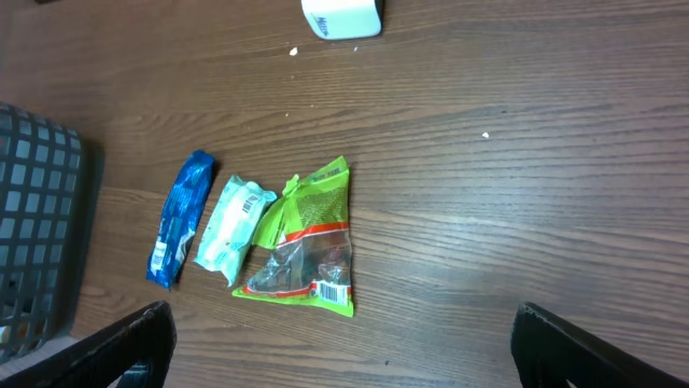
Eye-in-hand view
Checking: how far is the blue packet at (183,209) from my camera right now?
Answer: Approx. 18.9 in
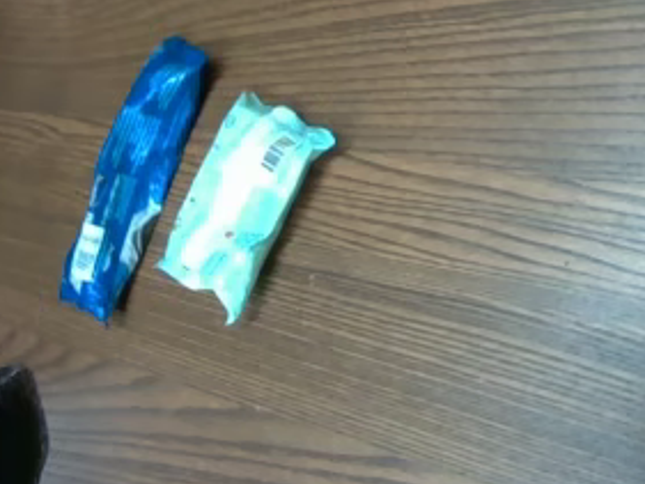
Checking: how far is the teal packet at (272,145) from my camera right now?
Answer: Approx. 17.4 in
